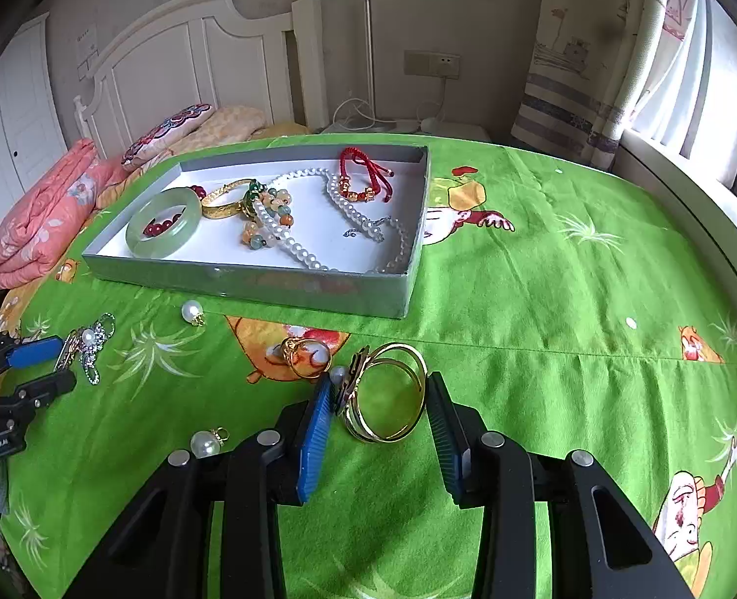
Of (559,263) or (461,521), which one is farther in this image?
(559,263)

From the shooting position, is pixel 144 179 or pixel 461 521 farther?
pixel 144 179

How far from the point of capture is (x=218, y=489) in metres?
0.062

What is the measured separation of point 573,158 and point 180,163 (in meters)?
0.749

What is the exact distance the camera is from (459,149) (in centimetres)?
31.3

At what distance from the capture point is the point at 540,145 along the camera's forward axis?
0.552 meters

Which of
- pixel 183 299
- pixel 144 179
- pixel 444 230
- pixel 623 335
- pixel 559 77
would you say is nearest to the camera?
pixel 623 335

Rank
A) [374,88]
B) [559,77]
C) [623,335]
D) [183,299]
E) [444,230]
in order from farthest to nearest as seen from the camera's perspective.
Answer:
1. [374,88]
2. [559,77]
3. [444,230]
4. [183,299]
5. [623,335]

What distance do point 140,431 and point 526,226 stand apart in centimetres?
28.8

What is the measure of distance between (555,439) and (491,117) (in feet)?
3.368

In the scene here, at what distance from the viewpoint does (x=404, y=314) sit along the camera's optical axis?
0.502 ft

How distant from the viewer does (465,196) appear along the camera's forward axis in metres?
0.238

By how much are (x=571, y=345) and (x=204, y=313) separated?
0.212 m

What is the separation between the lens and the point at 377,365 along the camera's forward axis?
0.138 m

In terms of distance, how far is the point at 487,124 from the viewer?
32.95 inches

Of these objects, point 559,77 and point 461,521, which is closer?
point 461,521

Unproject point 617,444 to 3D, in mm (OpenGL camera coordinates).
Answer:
(118, -68, -95)

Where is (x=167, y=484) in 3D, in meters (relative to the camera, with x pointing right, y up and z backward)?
(-0.050, -0.045, -0.052)

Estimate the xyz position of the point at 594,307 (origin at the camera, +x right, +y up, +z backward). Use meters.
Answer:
(0.140, -0.004, -0.150)

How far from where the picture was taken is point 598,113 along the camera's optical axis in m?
0.329

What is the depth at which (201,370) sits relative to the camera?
5.52 inches

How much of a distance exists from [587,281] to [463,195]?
124mm

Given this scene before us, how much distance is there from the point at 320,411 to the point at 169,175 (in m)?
0.340
